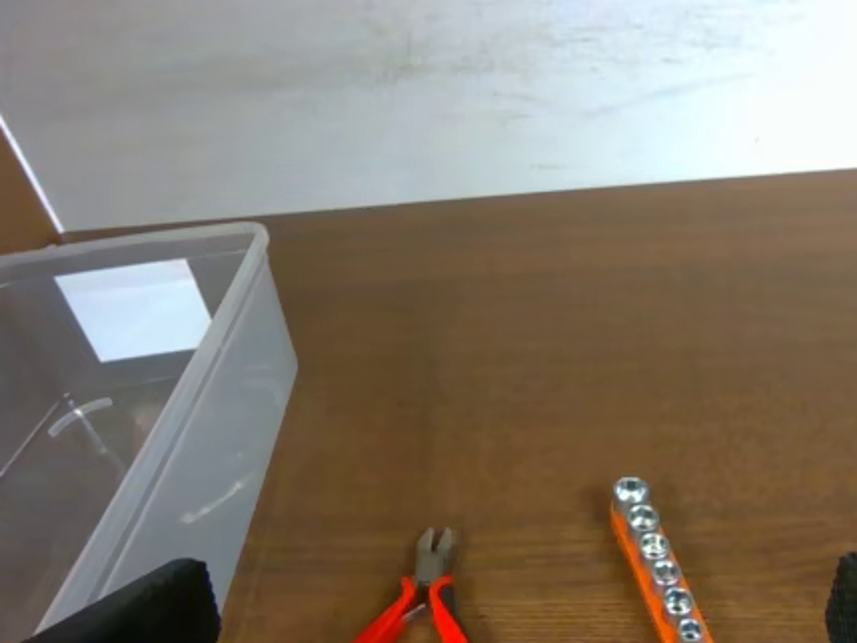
* **fingertip-to-orange socket rail seen at (648, 582) distance (centimeters):** 18
